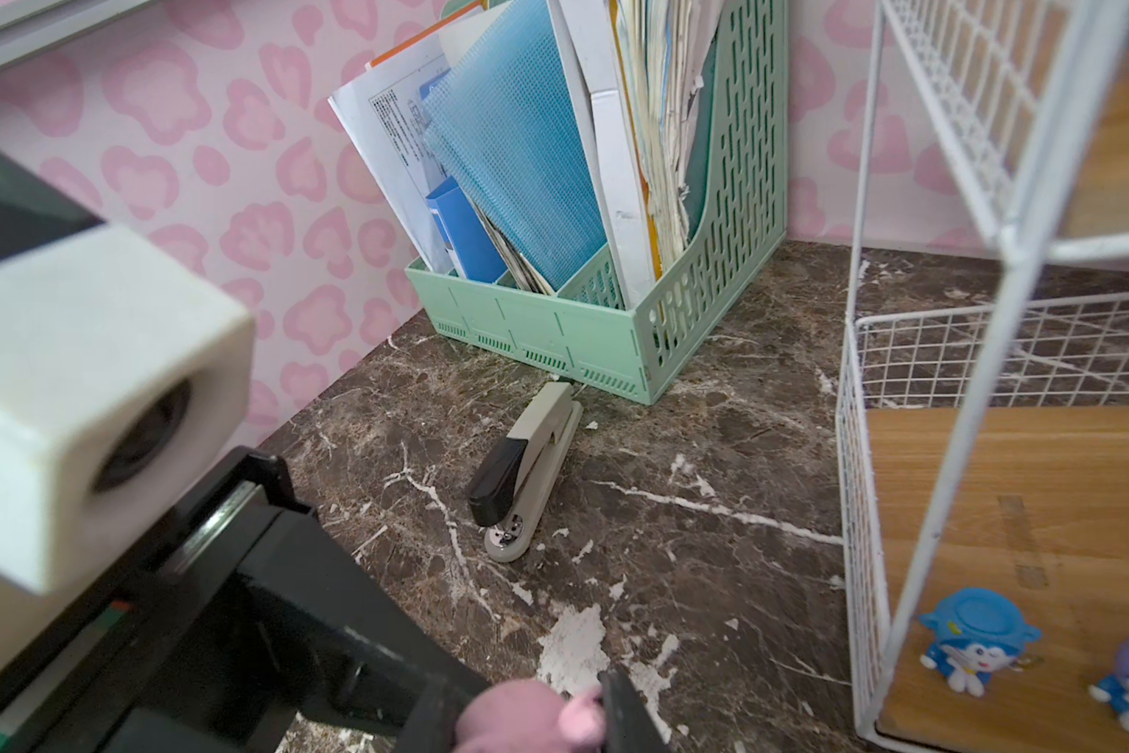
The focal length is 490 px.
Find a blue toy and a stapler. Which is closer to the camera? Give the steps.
Blue toy: at (979, 626), depth ≈ 20.2 cm
Stapler: at (512, 482), depth ≈ 35.5 cm
Depths: 20.2 < 35.5
Answer: blue toy
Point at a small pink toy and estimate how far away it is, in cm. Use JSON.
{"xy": [526, 737], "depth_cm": 8.5}
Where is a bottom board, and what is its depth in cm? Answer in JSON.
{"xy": [1091, 524], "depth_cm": 24.8}
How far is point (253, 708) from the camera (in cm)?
12.8
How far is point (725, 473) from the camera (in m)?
0.355
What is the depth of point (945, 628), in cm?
21.0
